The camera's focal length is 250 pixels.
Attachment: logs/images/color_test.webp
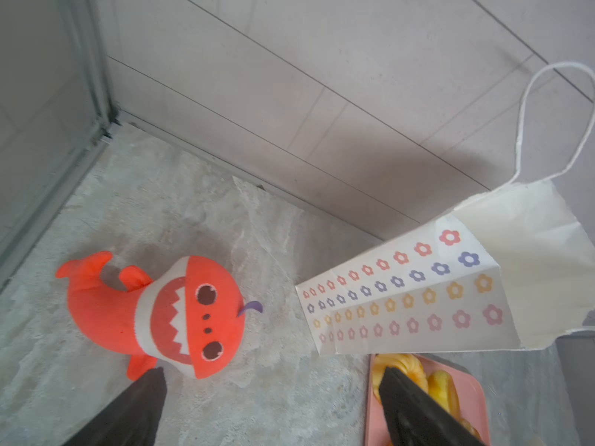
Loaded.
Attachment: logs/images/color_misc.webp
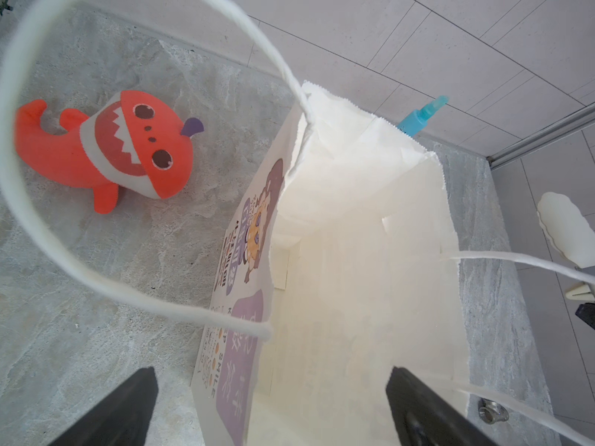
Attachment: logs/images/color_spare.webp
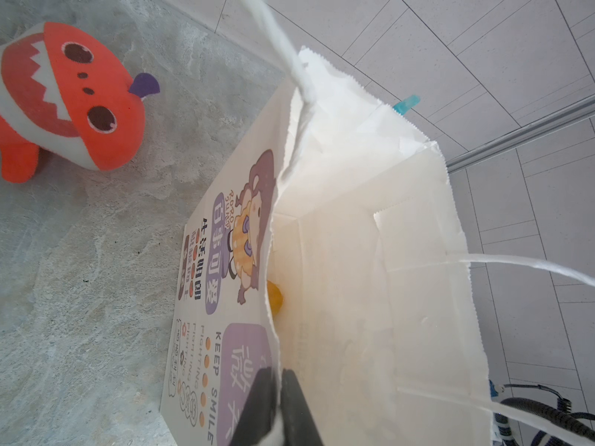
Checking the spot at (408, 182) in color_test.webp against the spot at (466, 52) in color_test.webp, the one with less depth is the spot at (466, 52) in color_test.webp.
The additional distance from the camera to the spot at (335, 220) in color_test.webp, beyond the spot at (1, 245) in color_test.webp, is 261 mm.
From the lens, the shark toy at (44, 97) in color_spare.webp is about 197 mm away.
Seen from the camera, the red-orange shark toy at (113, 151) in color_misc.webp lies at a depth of 267 mm.
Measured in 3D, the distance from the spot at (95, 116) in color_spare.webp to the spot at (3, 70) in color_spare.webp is 66 mm.
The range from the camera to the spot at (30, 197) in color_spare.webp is 236 mm.
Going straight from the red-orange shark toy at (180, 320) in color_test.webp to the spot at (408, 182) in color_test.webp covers 413 mm.
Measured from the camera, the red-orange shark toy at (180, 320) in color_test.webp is 247 mm away.
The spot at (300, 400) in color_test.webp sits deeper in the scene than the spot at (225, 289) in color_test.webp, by 75 mm.
